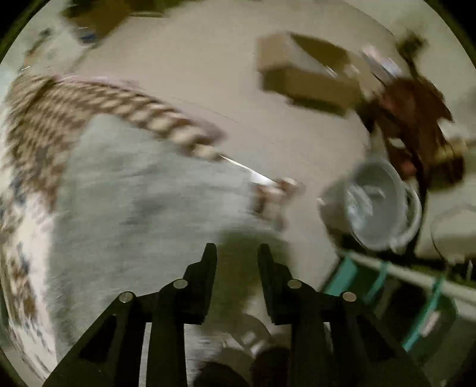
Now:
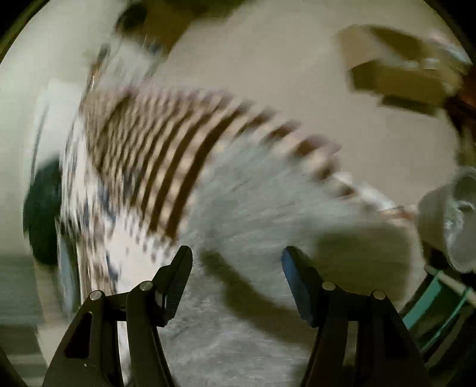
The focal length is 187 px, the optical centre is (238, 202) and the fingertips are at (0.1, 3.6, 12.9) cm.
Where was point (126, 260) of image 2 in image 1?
[32, 248]
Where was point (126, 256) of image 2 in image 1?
[31, 243]
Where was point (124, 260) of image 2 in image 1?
[31, 248]
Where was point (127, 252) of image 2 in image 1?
[32, 238]
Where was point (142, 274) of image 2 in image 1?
[44, 259]
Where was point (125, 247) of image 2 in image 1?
[31, 234]
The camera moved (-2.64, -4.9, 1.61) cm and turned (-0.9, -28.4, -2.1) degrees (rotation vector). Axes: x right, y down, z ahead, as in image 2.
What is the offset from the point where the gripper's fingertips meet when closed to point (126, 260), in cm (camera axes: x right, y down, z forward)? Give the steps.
In image 1: (32, 248)
Lens distortion: too large to triangulate
Depth ≈ 22.9 cm
Right of the camera ≈ -16.5 cm
Down from the camera ≈ 8.7 cm
Offset = (right, down, depth) - fingertips = (-16.5, 8.7, 22.9) - (0.1, 3.6, 12.9) = (-16.6, 5.1, 10.0) cm
Between the fingers? no
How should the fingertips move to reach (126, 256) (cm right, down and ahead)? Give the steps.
In image 1: (31, 243)
Lens distortion: too large to triangulate
Depth ≈ 22.9 cm
Right of the camera ≈ -16.5 cm
Down from the camera ≈ 8.0 cm
Offset = (right, down, depth) - fingertips = (-16.5, 8.0, 22.9) - (0.1, 3.6, 12.9) = (-16.6, 4.4, 10.0) cm
Between the fingers? no
